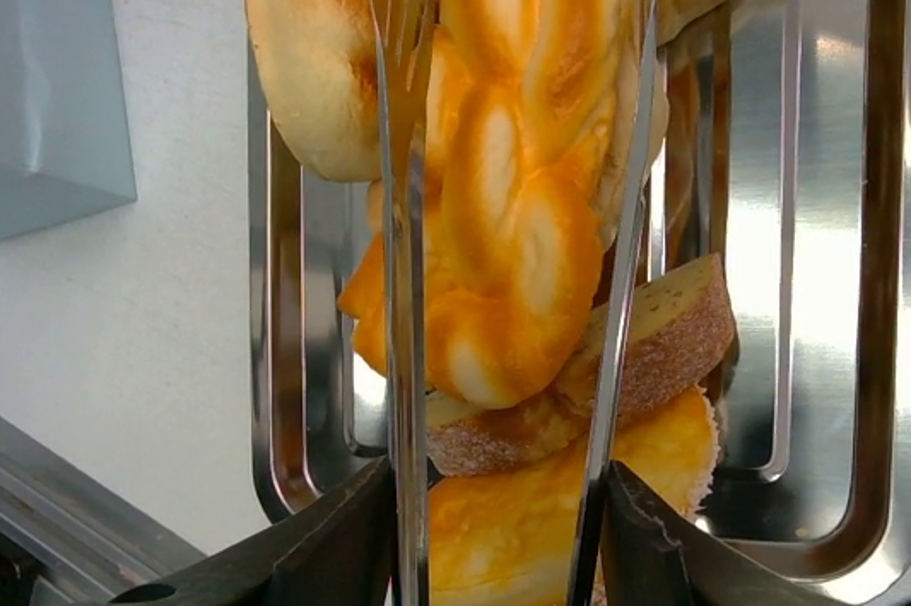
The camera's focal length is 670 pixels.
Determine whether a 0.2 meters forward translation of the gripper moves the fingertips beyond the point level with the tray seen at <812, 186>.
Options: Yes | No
Yes
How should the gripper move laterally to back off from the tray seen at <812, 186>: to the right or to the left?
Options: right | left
left
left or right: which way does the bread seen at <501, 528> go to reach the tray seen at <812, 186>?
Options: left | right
right
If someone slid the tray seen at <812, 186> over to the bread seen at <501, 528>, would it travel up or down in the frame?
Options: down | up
down
